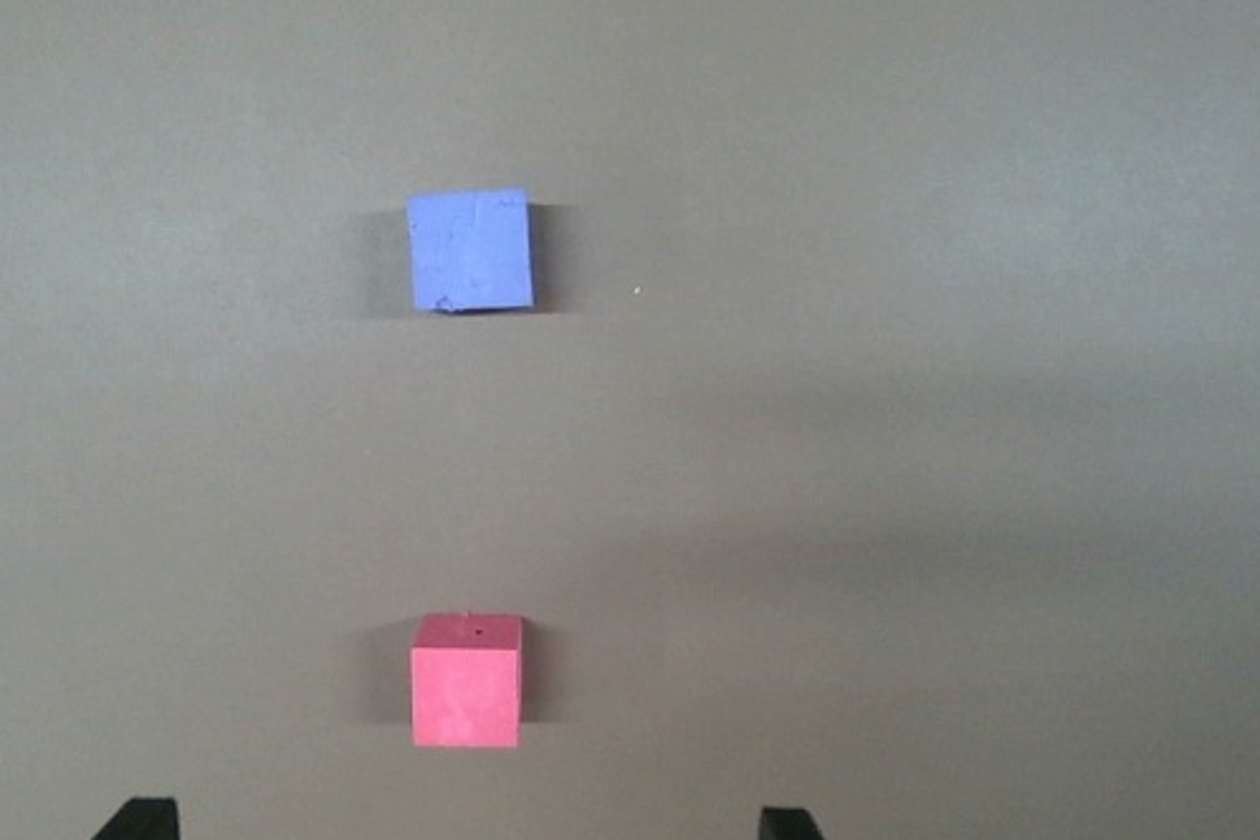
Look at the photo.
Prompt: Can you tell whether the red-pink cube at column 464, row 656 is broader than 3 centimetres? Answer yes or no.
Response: yes

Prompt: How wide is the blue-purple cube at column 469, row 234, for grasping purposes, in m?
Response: 0.059

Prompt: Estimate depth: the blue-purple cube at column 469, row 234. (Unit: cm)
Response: 50.5

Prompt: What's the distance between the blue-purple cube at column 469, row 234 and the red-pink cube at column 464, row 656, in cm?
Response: 22.9

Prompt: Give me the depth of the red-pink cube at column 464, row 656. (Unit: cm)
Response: 54.9

